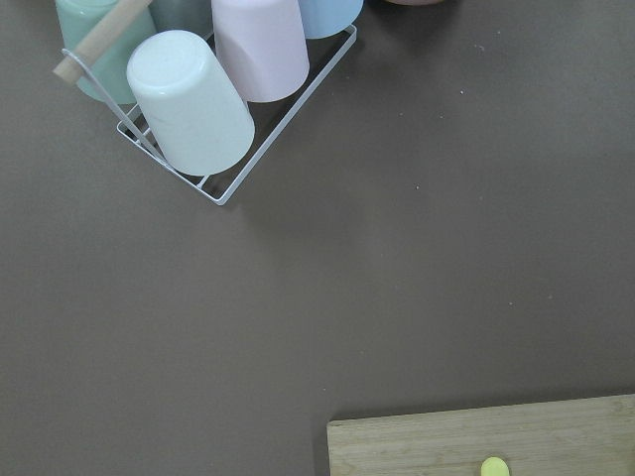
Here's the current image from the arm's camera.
Q: Give an estimate of the distance between the cup rack @ (220, 197) and point (328, 266). Report lengths in m.
A: 0.120
Q: Is the gap between the camera and point (571, 202) smaller than 0.81 metres?
A: Yes.
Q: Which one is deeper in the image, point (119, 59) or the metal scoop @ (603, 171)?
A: Not in this picture.
